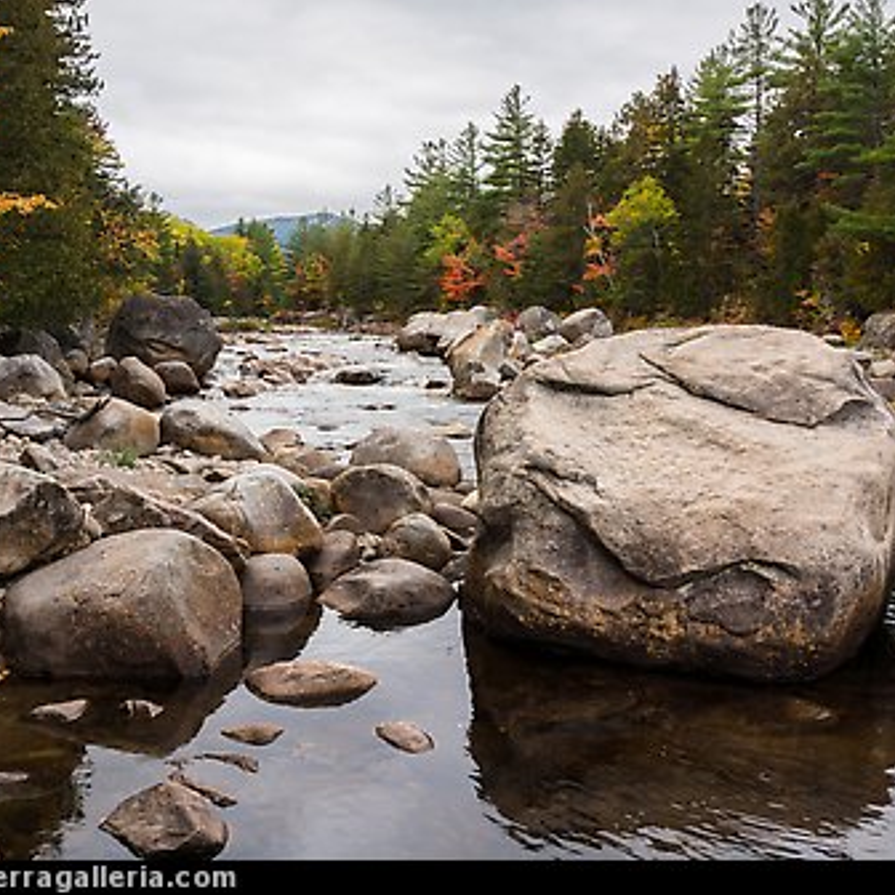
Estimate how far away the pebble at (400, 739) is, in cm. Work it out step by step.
Endpoints: (379, 723), (431, 749)
True size ≈ 34.5 cm
Size in pixels = √((431 - 379)² + (749 - 723)²) = 58 px
Focal length ≈ 960 px
Depth = focal length · true size / size in pixels = 960 · 34.5 / 58 = 571.0 cm
